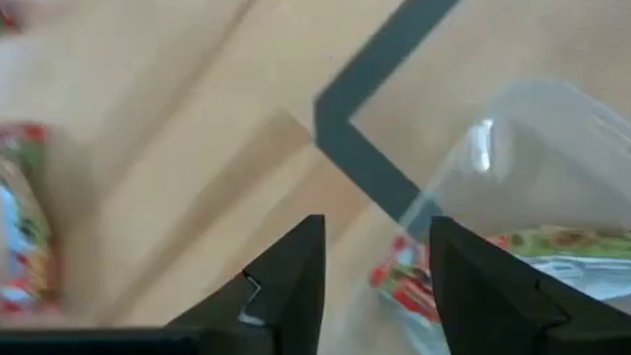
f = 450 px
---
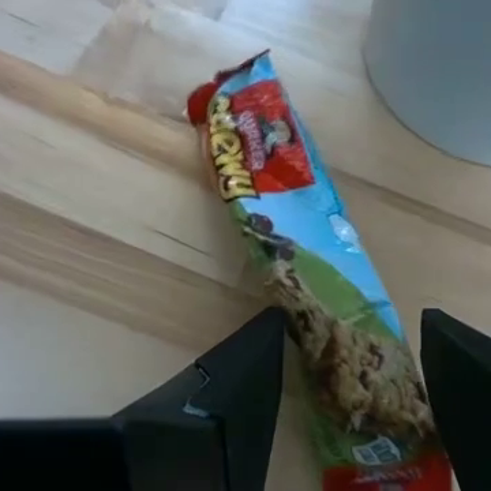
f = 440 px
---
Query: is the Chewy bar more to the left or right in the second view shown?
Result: right
